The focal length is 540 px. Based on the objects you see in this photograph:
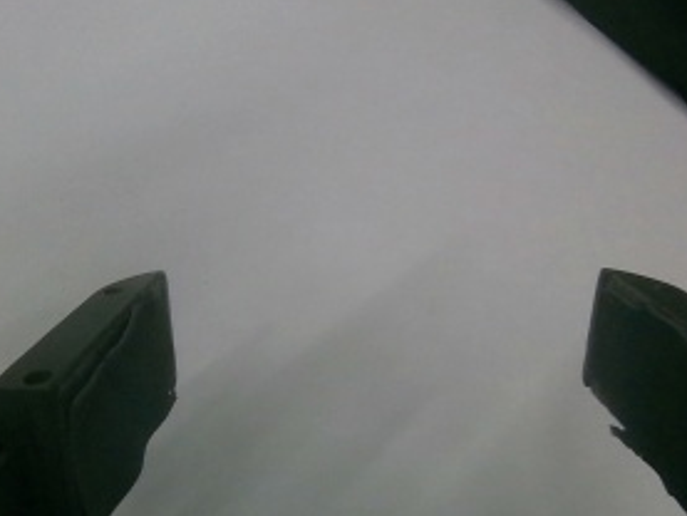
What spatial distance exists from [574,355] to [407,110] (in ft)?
0.311

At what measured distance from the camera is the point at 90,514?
6.5cm

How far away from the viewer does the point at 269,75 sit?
18.1cm

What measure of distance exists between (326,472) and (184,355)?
43mm

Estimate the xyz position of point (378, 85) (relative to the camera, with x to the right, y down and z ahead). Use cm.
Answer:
(1.2, -6.0, 18.8)

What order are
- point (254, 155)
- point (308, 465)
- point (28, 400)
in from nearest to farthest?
point (28, 400)
point (308, 465)
point (254, 155)

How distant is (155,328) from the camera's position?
0.087m

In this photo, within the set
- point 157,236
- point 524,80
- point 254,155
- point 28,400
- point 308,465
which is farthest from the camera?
point 524,80

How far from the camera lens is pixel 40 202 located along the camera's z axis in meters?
0.141

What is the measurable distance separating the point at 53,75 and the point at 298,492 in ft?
0.466

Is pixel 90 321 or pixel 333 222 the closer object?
pixel 90 321

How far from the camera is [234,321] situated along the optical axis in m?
0.134

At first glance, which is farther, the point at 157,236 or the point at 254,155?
the point at 254,155

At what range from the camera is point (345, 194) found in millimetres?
161

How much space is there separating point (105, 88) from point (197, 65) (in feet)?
0.099

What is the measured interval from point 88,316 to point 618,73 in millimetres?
221

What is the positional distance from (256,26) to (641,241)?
0.149 metres

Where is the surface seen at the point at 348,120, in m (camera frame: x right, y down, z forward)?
(0.001, -0.045, 0.177)

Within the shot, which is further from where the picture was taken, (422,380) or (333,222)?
(333,222)

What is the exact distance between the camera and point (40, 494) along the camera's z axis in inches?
2.46

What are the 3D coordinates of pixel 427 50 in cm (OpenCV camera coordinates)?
(3.1, -7.7, 20.4)

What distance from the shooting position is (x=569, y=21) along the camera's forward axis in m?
0.230

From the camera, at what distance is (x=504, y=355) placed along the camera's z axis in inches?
5.63
